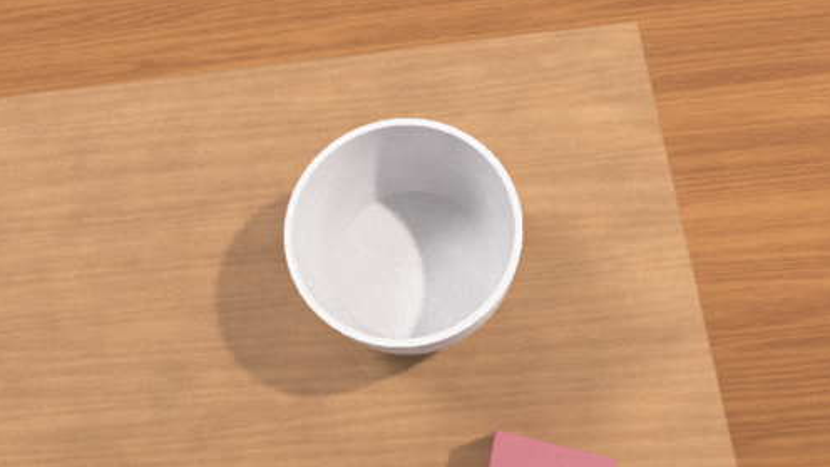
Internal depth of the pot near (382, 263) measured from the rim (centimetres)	10.2 cm
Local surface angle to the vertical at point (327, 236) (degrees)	14 deg
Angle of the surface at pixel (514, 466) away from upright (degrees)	90 deg
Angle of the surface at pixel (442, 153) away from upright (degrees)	4 deg
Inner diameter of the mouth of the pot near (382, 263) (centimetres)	16.0 cm
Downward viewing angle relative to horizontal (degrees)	72 deg
